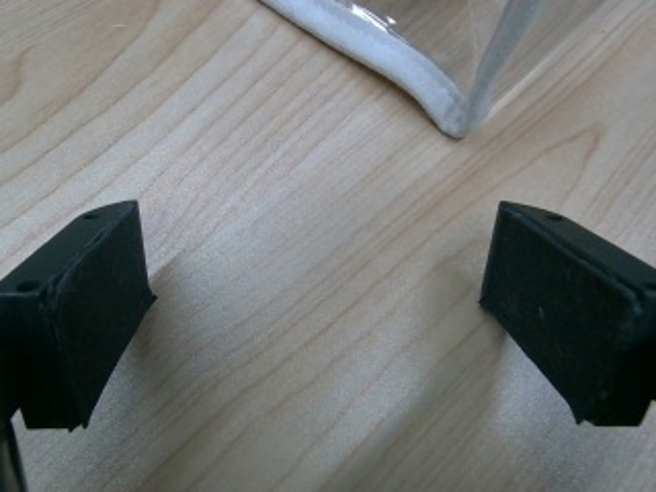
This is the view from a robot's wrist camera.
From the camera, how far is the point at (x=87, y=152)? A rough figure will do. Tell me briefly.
The depth is 5 inches.
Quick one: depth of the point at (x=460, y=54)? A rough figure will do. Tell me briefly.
Roughly 6 inches.
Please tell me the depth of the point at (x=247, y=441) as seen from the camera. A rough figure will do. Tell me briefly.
I'd estimate 4 inches.
